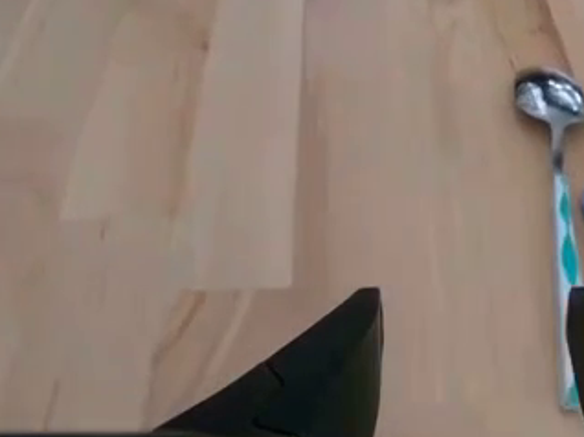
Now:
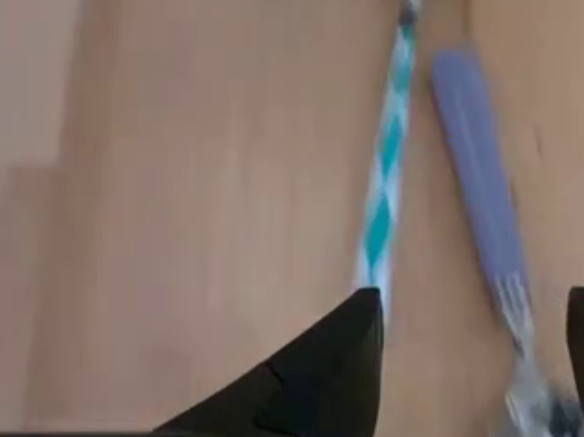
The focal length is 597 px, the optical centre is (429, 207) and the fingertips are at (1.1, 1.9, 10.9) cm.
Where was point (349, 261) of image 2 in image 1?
[555, 369]
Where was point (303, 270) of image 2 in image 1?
[512, 369]
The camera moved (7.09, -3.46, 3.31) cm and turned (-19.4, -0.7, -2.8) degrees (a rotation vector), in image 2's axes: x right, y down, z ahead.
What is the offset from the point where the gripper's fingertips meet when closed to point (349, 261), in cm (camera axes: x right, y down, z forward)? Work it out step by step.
Match in image 1: (555, 369)
Lens distortion: small
Without the rotation = (555, 369) rotated by (19.4, 0.7, 2.8) degrees = (555, 169)
Shift in x = 555 - 349 = 206 px
Pixels from centre = 555 - 429 = 126 px
Depth = (focal length · move right - pixels from centre · move ahead) / shift = (597 · 7.09 - 126 · 3.31) / 206 = (4232.73 - 417.06) / 206 = 3815.67 / 206 = 18.5 cm
Right of the camera = (x - centre x) · depth / focal length = (349 - 429) · 18.5 / 597 = -2.5 cm
Down from the camera = (y - centre y) · depth / focal length = (261 - 207) · 18.5 / 597 = 1.7 cm
Offset = (right, down, depth) - fingertips = (-2.5, 1.7, 18.5) - (1.1, 1.9, 10.9) = (-3.6, -0.2, 7.6) cm
Would closing now pinch that exact spot? no
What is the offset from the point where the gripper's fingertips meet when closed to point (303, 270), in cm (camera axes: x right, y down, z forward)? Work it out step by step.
Match in image 1: (512, 369)
Lens distortion: small
Without the rotation = (512, 369) rotated by (19.4, 0.7, 2.8) degrees = (514, 167)
Shift in x = 514 - 303 = 211 px
Pixels from centre = 514 - 429 = 85 px
Depth = (focal length · move right - pixels from centre · move ahead) / shift = (597 · 7.09 - 85 · 3.31) / 211 = (4232.73 - 281.35) / 211 = 3951.38 / 211 = 18.7 cm
Right of the camera = (x - centre x) · depth / focal length = (303 - 429) · 18.7 / 597 = -3.9 cm
Down from the camera = (y - centre y) · depth / focal length = (270 - 207) · 18.7 / 597 = 2.0 cm
Offset = (right, down, depth) - fingertips = (-3.9, 2.0, 18.7) - (1.1, 1.9, 10.9) = (-5.0, 0.1, 7.8) cm
Would closing now pinch that exact spot? no
